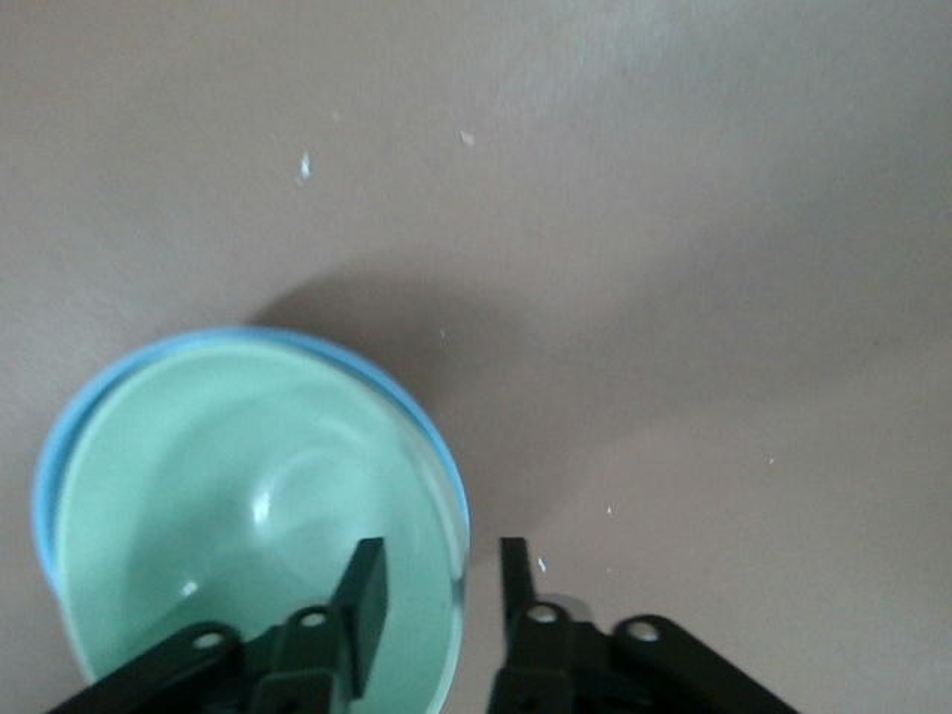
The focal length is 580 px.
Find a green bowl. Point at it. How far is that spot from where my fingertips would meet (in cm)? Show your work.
Where the fingertips would meet: pixel (441, 568), depth ≈ 16.4 cm
Green bowl: pixel (229, 475), depth ≈ 20.5 cm
Ahead = object depth - fingertip depth = 20.5 - 16.4 = 4.1 cm
Right of the fingertips ≈ -7.9 cm
Down from the fingertips ≈ -1.8 cm
Distance = √(ahead² + right² + down²) = √(4.1² + (-7.9)² + (-1.8)²) = 9.1 cm
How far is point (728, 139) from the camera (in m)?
0.20
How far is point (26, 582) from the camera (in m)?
0.24
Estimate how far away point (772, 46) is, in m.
0.20
